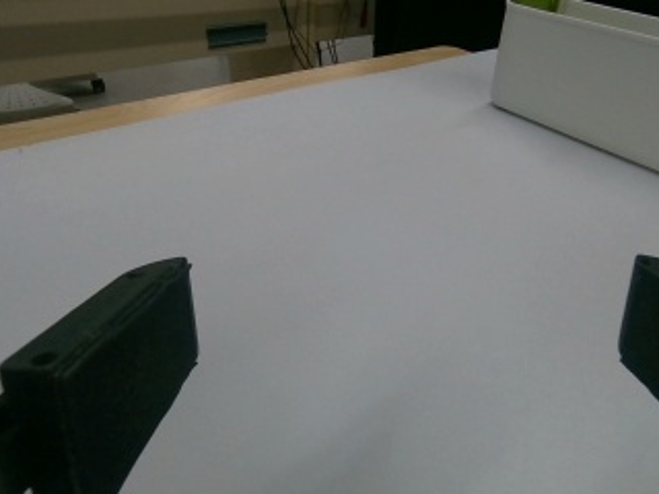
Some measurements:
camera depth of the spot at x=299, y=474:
16 centimetres.
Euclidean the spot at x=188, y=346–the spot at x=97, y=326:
2 centimetres.
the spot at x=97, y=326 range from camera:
7 centimetres.
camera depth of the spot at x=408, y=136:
38 centimetres.
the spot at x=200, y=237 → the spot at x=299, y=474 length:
15 centimetres.
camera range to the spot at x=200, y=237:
26 centimetres.
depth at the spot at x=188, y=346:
9 centimetres.
